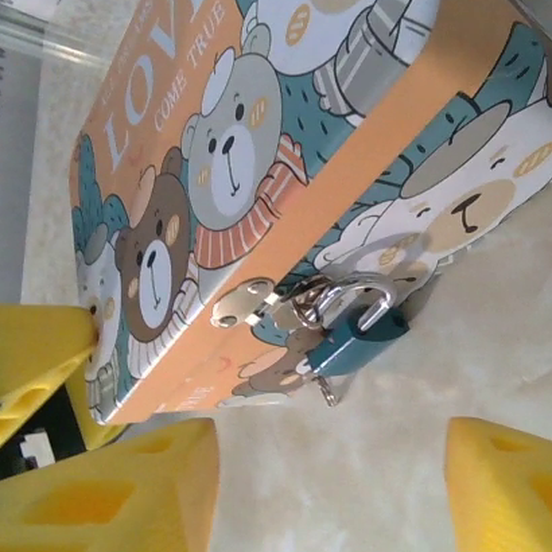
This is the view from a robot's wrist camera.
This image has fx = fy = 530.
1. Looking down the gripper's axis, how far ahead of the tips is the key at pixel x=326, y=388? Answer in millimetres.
86 millimetres
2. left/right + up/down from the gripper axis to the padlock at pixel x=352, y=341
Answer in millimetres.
7 millimetres right, 23 millimetres down
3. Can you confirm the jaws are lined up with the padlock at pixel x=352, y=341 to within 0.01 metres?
nope
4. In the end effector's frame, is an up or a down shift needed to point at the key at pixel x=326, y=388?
down
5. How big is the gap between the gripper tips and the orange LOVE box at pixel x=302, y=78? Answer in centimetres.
7.1 centimetres
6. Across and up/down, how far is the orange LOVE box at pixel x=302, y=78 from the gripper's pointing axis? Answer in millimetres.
6 millimetres left, 56 millimetres up
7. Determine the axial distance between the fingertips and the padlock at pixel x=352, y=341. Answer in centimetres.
6.1 centimetres
